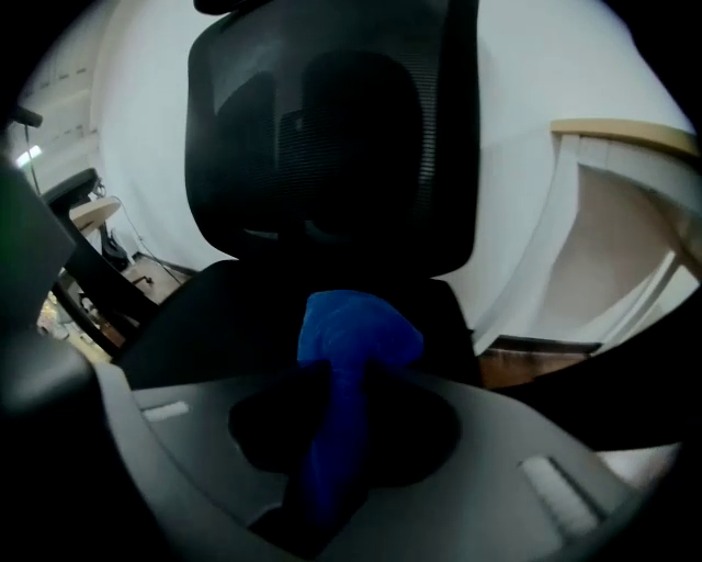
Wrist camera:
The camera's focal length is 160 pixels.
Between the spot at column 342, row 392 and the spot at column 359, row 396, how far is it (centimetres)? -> 1.1 cm.
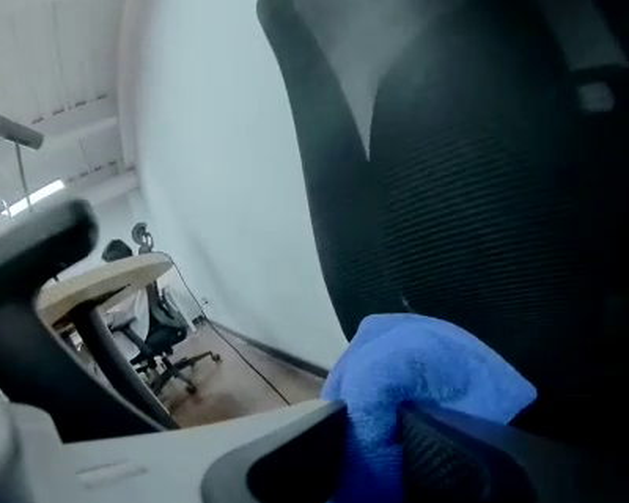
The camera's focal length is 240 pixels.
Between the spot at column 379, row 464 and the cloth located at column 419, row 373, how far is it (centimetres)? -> 4.4 cm.
